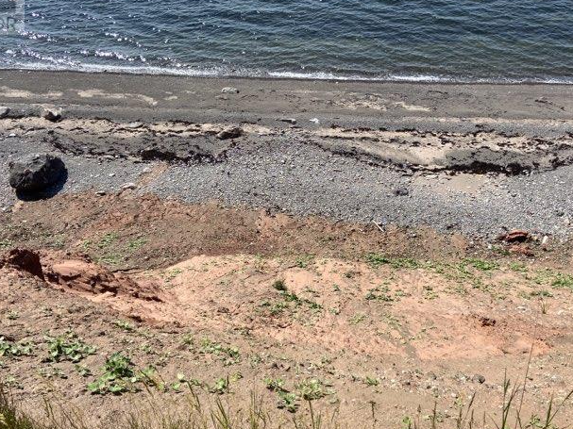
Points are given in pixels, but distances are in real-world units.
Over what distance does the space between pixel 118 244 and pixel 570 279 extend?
32.7 feet

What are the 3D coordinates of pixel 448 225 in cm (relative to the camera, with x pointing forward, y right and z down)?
(1490, 402, 28)

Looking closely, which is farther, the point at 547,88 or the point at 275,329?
the point at 547,88

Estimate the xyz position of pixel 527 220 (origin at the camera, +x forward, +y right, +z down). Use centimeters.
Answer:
(1507, 607, 14)

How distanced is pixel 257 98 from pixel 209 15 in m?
7.67

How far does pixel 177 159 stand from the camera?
1783 cm

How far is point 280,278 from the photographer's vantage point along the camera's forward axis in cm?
1243

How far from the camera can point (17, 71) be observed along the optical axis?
78.5ft

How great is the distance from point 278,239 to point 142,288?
12.2ft

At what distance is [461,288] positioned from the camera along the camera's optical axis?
1231 cm

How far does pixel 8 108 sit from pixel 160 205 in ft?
27.4

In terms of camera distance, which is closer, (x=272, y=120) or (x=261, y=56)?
(x=272, y=120)

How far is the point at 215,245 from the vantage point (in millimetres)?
14018

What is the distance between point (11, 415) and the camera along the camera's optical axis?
17.7 ft

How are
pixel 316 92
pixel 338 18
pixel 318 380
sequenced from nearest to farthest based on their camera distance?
pixel 318 380 < pixel 316 92 < pixel 338 18

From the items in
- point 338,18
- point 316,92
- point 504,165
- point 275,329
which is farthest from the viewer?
point 338,18

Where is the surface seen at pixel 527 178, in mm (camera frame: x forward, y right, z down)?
(16874, 6788, -1013)

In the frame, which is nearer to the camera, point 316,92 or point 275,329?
point 275,329

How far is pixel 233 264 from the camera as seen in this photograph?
1298 cm

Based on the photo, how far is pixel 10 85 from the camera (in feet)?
74.0

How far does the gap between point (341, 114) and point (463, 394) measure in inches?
531

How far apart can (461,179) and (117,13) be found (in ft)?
59.0

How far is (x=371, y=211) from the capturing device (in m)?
15.4
